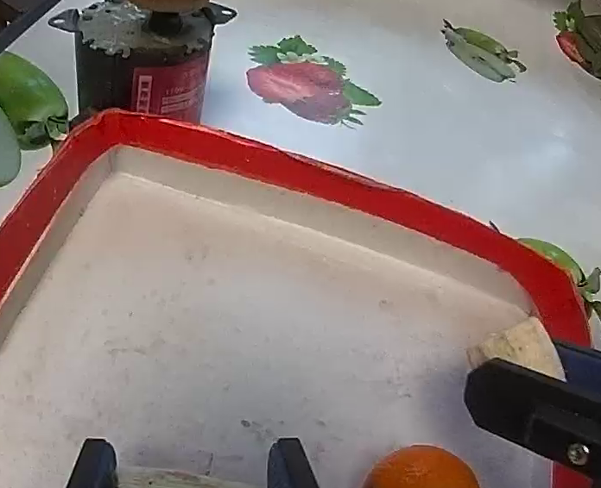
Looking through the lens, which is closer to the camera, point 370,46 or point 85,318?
point 85,318

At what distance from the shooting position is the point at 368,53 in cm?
34.1

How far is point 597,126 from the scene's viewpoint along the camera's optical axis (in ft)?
1.264

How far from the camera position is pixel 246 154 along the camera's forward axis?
0.200 metres

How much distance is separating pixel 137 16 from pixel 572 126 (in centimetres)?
32.2

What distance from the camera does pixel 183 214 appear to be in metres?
0.204

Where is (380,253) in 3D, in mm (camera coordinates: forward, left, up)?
(216, -33, -3)

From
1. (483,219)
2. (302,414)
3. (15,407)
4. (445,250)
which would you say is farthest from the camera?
(483,219)

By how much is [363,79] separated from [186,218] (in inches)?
6.55

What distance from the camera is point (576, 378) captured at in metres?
0.133

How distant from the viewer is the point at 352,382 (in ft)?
0.575

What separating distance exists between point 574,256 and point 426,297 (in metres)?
0.113

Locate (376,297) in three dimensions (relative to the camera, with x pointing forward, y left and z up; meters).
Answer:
(0.202, -0.029, -0.020)

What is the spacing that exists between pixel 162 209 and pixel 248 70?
0.409 feet

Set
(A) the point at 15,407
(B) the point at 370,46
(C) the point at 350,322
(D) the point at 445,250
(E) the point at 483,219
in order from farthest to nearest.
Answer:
(B) the point at 370,46, (E) the point at 483,219, (D) the point at 445,250, (C) the point at 350,322, (A) the point at 15,407

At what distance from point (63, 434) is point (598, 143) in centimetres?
40.5

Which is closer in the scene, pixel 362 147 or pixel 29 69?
pixel 29 69

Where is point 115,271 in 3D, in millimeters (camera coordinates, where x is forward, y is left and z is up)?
(179, 65, -9)

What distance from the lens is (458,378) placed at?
0.188 metres

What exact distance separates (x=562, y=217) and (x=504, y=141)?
0.203 ft

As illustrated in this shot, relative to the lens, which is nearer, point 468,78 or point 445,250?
point 445,250

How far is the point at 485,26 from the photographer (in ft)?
1.468

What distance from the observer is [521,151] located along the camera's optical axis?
313 mm
